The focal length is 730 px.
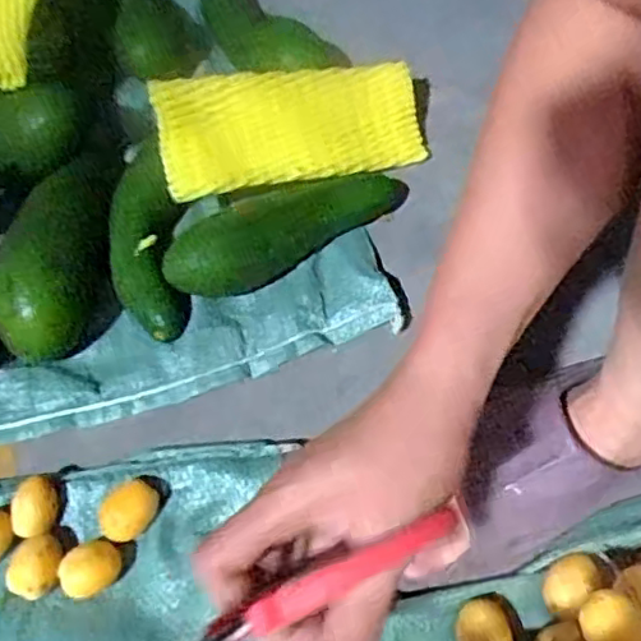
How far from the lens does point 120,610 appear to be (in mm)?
453

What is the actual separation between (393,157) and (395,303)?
14.7cm

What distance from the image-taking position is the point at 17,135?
57.8 cm

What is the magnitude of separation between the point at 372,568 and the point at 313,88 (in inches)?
17.50

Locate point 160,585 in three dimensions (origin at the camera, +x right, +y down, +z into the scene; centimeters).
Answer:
(-10.0, 16.5, 45.9)

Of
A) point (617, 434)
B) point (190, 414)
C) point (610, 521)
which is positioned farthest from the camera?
point (190, 414)

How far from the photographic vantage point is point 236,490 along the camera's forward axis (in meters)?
0.486

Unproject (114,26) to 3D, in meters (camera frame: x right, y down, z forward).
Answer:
(-0.182, -0.259, 0.630)

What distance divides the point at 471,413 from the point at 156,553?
0.882 feet

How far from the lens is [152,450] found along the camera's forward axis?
511mm

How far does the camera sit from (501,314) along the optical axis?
0.304 meters

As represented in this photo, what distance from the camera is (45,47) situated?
580 millimetres

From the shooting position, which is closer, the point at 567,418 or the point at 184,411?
the point at 567,418

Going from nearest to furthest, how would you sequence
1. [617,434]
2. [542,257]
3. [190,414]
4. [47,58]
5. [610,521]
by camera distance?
[542,257], [617,434], [610,521], [190,414], [47,58]

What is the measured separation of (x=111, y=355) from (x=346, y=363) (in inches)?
6.89

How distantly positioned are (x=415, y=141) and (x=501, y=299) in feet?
1.172

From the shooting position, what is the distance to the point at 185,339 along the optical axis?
0.544 meters

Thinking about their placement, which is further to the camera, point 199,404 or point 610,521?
point 199,404

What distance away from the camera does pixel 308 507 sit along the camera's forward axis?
0.279m

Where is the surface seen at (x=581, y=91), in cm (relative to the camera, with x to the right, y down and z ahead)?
(11.1, -9.7, 30.7)

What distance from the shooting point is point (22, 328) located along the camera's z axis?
20.15 inches

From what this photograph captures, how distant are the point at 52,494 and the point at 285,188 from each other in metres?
0.291

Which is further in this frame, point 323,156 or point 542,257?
point 323,156
